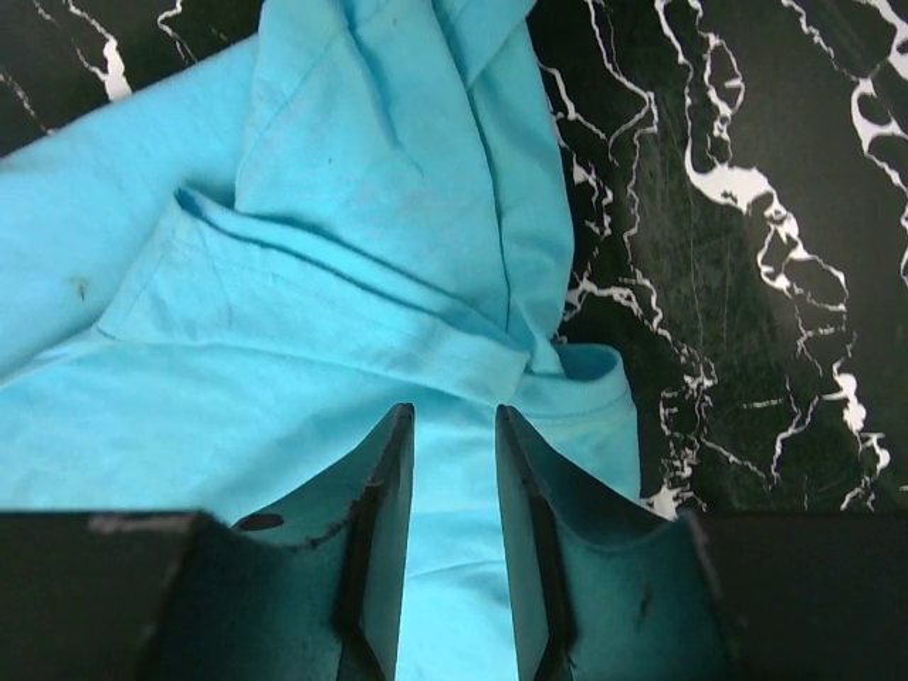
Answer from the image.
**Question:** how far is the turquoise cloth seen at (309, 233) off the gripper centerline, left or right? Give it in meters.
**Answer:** Left by 0.056 m.

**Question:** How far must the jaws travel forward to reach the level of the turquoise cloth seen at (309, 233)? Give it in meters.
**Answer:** 0.093 m.

